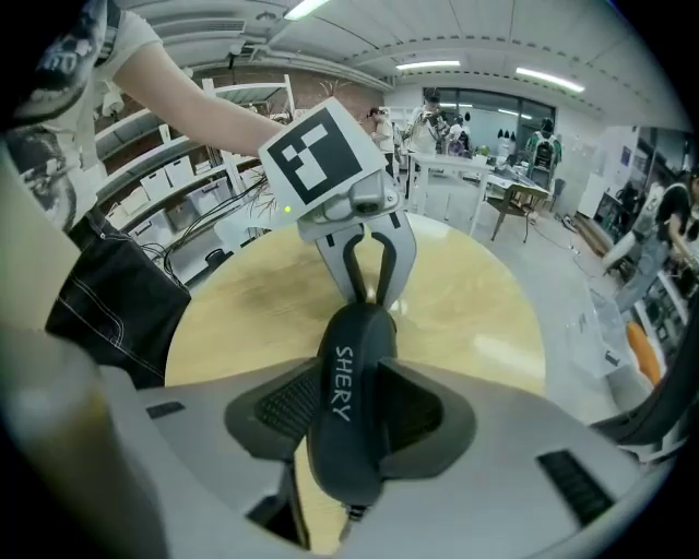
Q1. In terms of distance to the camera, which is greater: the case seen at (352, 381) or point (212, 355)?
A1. point (212, 355)

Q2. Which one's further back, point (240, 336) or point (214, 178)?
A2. point (214, 178)

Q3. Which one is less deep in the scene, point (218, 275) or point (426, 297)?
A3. point (426, 297)

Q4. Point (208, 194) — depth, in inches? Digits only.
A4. 50.9

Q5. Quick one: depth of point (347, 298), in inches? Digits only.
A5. 7.0

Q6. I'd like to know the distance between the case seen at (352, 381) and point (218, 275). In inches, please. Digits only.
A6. 14.3

